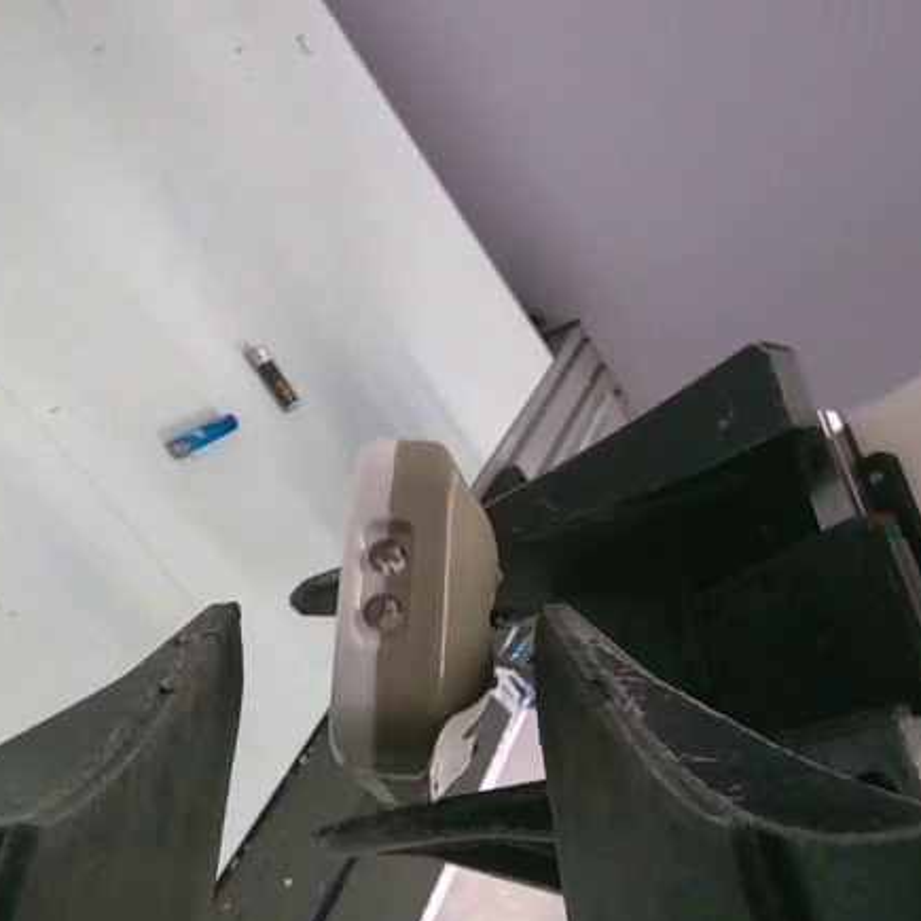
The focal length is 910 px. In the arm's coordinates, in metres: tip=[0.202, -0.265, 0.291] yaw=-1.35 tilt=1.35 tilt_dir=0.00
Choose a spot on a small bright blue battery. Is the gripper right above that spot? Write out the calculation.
Small bright blue battery: at (223, 424)
Where the gripper would land: (390, 625)
Offset right in the image: about 0.139 m, after correcting for the viewing angle (in raw pixels, the point is left of the landing spot)
Offset up in the image: about 0.194 m
Image right, in the arm's axes = (cos(yaw), sin(yaw)) = (cos(-1.35), sin(-1.35)) = (0.219, -0.976)
Image up, in the arm's axes = (-sin(yaw), cos(yaw)) = (0.976, 0.219)
Move = offset right * image right + offset up * image up = 0.139 * (0.219, -0.976) + 0.194 * (0.976, 0.219) = (0.220, -0.093) m
New position = tip + move = (0.202, -0.265) + (0.220, -0.093) = (0.422, -0.358) m
Length of the move = sqrt(0.220^2 + (-0.093)^2) = 0.239 m
Lined up (within 0.02 m)? 0.239 >= 0.02, so no
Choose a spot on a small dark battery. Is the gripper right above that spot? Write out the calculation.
Small dark battery: at (259, 358)
Where the gripper would land: (390, 625)
Offset right in the image: about 0.161 m, after correcting for the viewing angle (in raw pixels, the point is left of the landing spot)
Offset up in the image: about 0.248 m
Image right, in the arm's axes = (cos(yaw), sin(yaw)) = (cos(-1.35), sin(-1.35)) = (0.219, -0.976)
Image up, in the arm's axes = (-sin(yaw), cos(yaw)) = (0.976, 0.219)
Move = offset right * image right + offset up * image up = 0.161 * (0.219, -0.976) + 0.248 * (0.976, 0.219) = (0.277, -0.103) m
New position = tip + move = (0.202, -0.265) + (0.277, -0.103) = (0.479, -0.368) m
Length of the move = sqrt(0.277^2 + (-0.103)^2) = 0.296 m
Lined up (within 0.02 m)? 0.296 >= 0.02, so no
